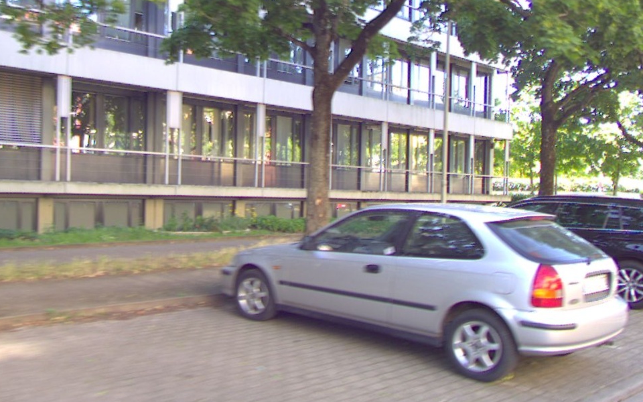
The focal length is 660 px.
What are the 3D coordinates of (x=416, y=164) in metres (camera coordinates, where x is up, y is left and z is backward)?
(1.73, -4.50, -33.90)

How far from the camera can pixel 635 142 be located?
1520 inches

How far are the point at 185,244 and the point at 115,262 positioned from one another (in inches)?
152

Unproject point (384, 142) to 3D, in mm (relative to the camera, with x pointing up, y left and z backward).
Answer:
(2407, -2589, -29179)

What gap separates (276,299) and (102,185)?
42.1 ft

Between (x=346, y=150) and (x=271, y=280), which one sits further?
(x=346, y=150)

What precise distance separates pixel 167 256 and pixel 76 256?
1.57 meters

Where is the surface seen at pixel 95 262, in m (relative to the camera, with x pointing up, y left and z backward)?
(-0.90, 3.43, -9.72)

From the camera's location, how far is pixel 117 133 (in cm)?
2247

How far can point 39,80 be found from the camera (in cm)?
1820

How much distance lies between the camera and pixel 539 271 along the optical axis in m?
5.49

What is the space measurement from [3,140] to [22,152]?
166cm

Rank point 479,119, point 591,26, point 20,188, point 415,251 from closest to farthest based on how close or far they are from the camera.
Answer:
1. point 415,251
2. point 591,26
3. point 20,188
4. point 479,119

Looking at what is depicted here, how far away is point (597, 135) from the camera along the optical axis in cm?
3951

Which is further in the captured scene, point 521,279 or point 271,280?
point 271,280

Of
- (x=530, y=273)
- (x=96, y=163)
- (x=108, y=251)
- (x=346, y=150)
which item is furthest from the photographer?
(x=346, y=150)

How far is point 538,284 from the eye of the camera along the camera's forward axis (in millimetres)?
5496

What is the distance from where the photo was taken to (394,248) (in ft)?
20.7

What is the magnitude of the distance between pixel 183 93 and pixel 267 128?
4512mm

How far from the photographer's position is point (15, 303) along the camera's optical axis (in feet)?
21.5

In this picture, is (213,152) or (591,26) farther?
(213,152)

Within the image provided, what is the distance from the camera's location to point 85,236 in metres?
13.4

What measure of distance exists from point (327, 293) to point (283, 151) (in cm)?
1974
